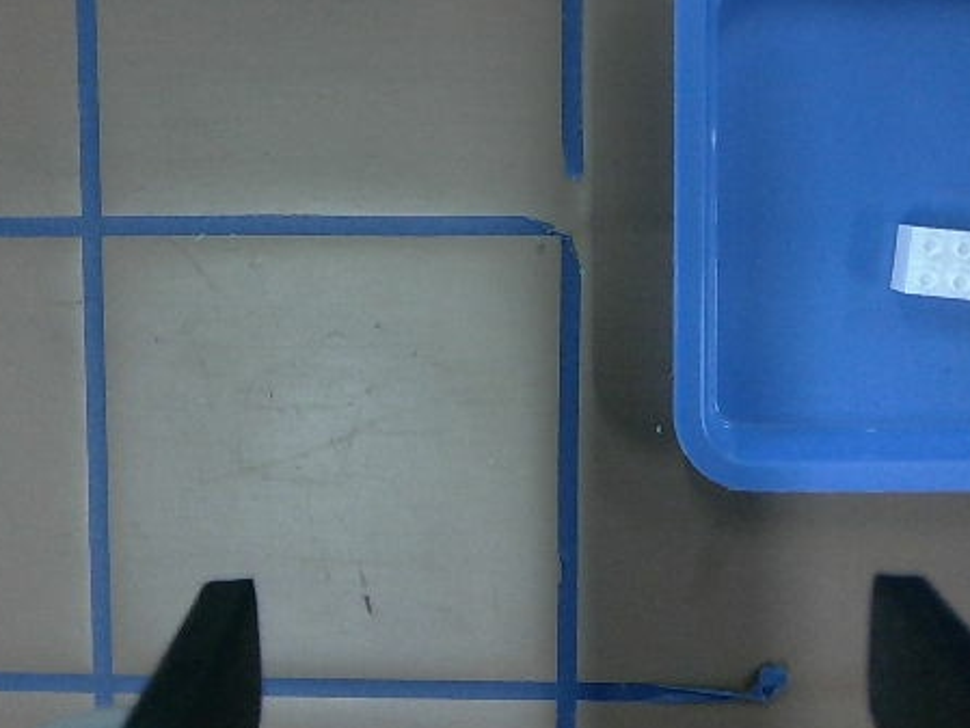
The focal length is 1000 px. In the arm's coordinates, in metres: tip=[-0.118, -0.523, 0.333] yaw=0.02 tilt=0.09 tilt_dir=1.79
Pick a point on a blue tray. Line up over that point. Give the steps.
Blue tray: pixel (940, 72)
Spot straight below the gripper: (534, 324)
Error right in the image ≈ 0.199 m
Error up in the image ≈ 0.120 m
Image right, in the arm's axes = (cos(yaw), sin(yaw)) = (cos(0.02), sin(0.02)) = (1.000, 0.020)
Image up, in the arm's axes = (-sin(yaw), cos(yaw)) = (-0.020, 1.000)
Move = error right * image right + error up * image up = 0.199 * (1.000, 0.020) + 0.120 * (-0.020, 1.000) = (0.197, 0.124) m
Goal = tip + move = (-0.118, -0.523) + (0.197, 0.124) = (0.079, -0.399) m
Length of the move = sqrt(0.197^2 + 0.124^2) = 0.233 m
Lined up to begin with (within 0.02 m)? 0.233 >= 0.02, so no
